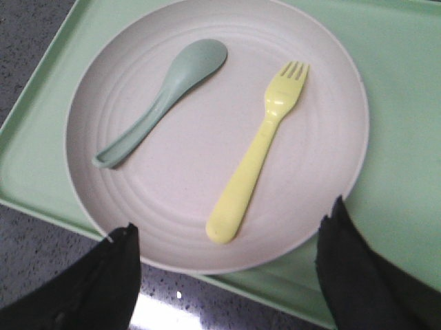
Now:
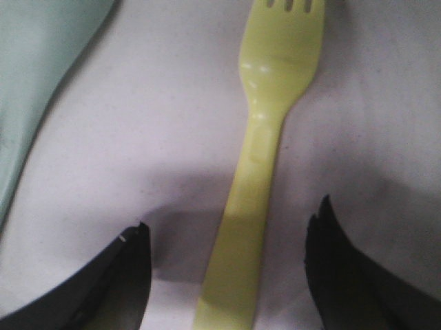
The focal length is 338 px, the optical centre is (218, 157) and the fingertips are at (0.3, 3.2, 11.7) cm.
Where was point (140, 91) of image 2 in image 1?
[219, 101]
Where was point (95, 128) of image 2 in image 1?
[195, 112]
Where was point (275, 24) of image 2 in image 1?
[281, 82]
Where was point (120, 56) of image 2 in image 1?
[215, 87]
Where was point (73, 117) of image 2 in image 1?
[187, 106]
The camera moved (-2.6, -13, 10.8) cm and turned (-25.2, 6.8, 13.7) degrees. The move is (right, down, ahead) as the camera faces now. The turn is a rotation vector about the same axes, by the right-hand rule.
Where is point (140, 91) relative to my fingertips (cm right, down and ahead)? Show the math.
In image 1: (219, 101)
Lens distortion: small
With the camera's turn undone = (219, 101) rotated by (25.2, -6.8, -13.7) degrees = (138, -69)
Shift in y = -69 - 91 = -160 px
Pixels from centre = -69 - 157 = -226 px
Depth = (focal length * move down - pixels from centre * move ahead) / shift = (338 * (-13) - (-226) * 10.8) / (-160) = (-4394 - (-2440.8)) / (-160) = -1953.2 / (-160) = 12.2 cm
Right of the camera = (x - centre x) * depth / focal length = (140 - 218) * 12.2 / 338 = -2.8 cm
Down from the camera = (y - centre y) * depth / focal length = (91 - 157) * 12.2 / 338 = -2.4 cm
From the fingertips = (right, down, depth) - fingertips = (-2.8, -2.4, 12.2) - (0.3, 3.2, 11.7) = (-3.1, -5.6, 0.5) cm
If I closed now, would that point be between the fingertips? no
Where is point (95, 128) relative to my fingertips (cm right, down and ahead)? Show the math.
In image 1: (195, 112)
Lens distortion: small
With the camera's turn undone = (195, 112) rotated by (25.2, -6.8, -13.7) degrees = (114, -48)
Shift in y = -48 - 128 = -176 px
Pixels from centre = -48 - 157 = -205 px
Depth = (focal length * move down - pixels from centre * move ahead) / shift = (338 * (-13) - (-205) * 10.8) / (-176) = (-4394 - (-2214)) / (-176) = -2180 / (-176) = 12.4 cm
Right of the camera = (x - centre x) * depth / focal length = (95 - 218) * 12.4 / 338 = -4.5 cm
Down from the camera = (y - centre y) * depth / focal length = (128 - 157) * 12.4 / 338 = -1.1 cm
From the fingertips = (right, down, depth) - fingertips = (-4.5, -1.1, 12.4) - (0.3, 3.2, 11.7) = (-4.8, -4.3, 0.7) cm
If I closed now, would that point be between the fingertips? no
